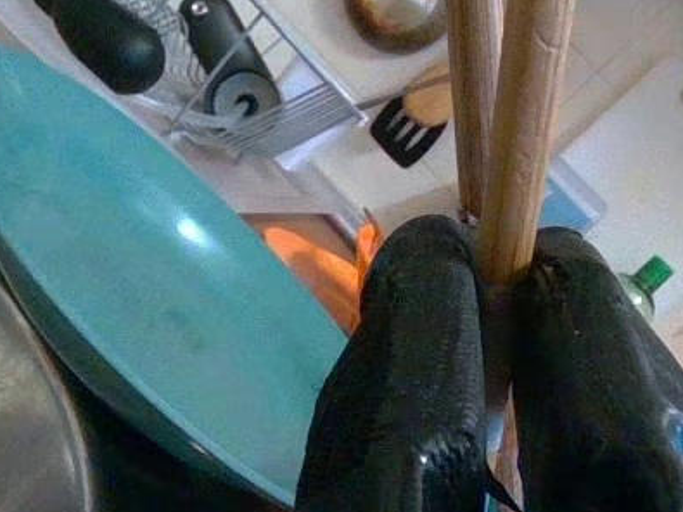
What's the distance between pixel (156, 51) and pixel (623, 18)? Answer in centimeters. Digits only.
57.8

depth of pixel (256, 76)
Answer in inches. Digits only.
22.7

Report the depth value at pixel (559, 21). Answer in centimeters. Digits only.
7.1

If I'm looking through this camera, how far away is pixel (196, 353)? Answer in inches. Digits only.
12.0

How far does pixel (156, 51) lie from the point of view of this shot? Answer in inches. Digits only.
16.3

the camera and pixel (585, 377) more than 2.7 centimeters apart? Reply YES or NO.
YES.

